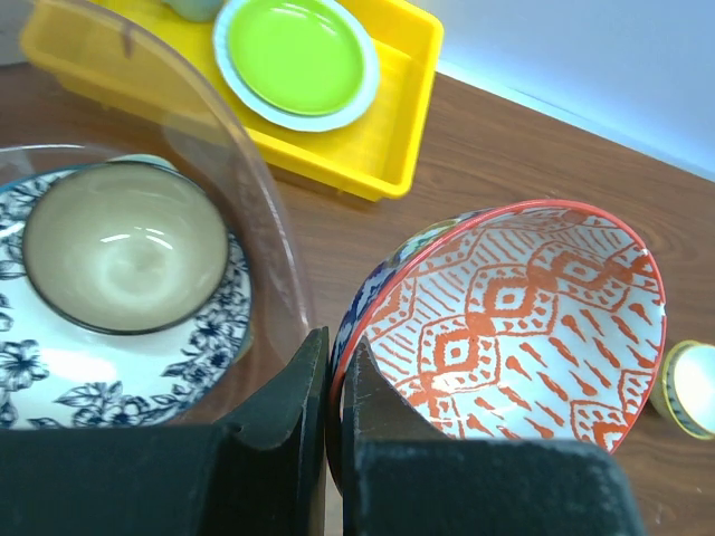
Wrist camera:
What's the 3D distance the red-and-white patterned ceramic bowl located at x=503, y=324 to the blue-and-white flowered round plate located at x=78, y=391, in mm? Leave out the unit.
305
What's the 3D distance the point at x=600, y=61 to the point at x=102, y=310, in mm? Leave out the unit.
641
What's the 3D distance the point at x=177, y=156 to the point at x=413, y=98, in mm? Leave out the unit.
271
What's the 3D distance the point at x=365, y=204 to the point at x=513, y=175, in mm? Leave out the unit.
224
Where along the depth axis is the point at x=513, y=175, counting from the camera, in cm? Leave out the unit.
59.3
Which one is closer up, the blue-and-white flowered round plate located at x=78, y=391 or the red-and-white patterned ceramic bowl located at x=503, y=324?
red-and-white patterned ceramic bowl
